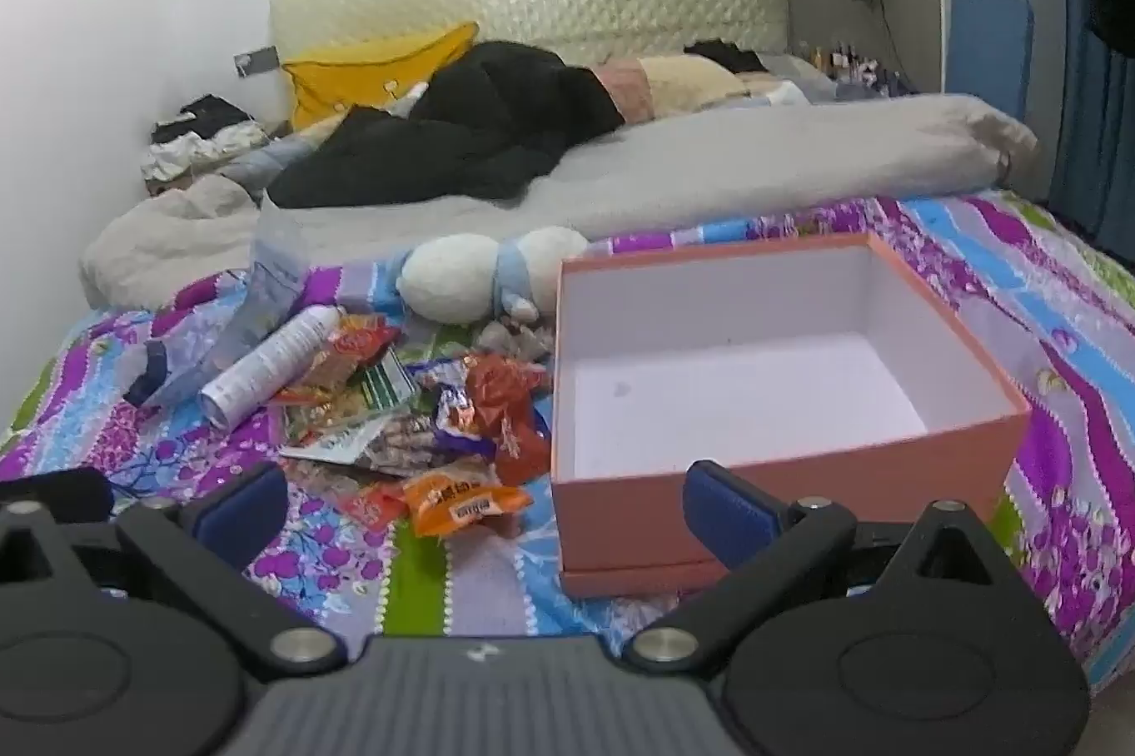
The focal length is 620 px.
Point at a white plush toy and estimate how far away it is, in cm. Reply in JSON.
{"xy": [465, 276], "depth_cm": 69.4}
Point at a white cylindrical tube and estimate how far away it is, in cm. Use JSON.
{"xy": [279, 358], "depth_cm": 68.9}
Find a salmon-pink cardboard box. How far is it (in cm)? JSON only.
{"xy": [807, 365], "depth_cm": 56.8}
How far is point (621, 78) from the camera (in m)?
1.30
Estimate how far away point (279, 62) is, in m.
2.02
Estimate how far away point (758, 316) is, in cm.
60.4
